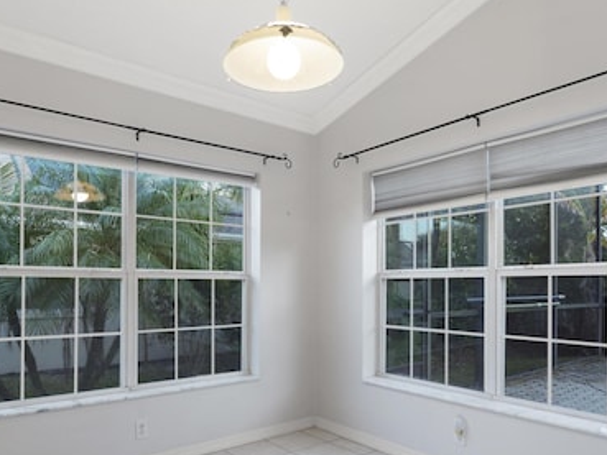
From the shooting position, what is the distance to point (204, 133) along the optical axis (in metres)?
3.68

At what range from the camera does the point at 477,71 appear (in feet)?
10.5

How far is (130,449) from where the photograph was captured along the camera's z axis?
10.2 ft

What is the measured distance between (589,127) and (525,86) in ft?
1.41

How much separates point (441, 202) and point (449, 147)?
36 cm

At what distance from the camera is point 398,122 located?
12.0 feet

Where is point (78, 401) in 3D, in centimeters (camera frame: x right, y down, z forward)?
(-138, 107, 296)

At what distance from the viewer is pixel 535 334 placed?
2.92 m

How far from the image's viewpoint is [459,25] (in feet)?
10.9

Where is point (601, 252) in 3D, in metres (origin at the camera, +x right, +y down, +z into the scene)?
(1.59, 0.14, 2.71)

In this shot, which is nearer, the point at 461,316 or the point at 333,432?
the point at 461,316

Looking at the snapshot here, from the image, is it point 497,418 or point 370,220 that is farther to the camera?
point 370,220

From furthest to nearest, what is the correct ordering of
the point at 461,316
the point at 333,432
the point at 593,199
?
1. the point at 333,432
2. the point at 461,316
3. the point at 593,199

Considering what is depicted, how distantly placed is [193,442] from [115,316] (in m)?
1.04

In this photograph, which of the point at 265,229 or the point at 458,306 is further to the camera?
the point at 265,229

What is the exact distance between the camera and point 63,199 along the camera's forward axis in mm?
3133

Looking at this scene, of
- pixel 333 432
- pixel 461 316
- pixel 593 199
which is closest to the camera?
pixel 593 199

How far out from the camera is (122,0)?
114 inches

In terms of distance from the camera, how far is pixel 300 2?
10.1 feet

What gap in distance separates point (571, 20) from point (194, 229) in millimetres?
2614

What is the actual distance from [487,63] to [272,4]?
1.32 meters

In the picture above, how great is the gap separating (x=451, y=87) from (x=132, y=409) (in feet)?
9.56

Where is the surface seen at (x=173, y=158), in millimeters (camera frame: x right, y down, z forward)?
(-891, -457, 3506)
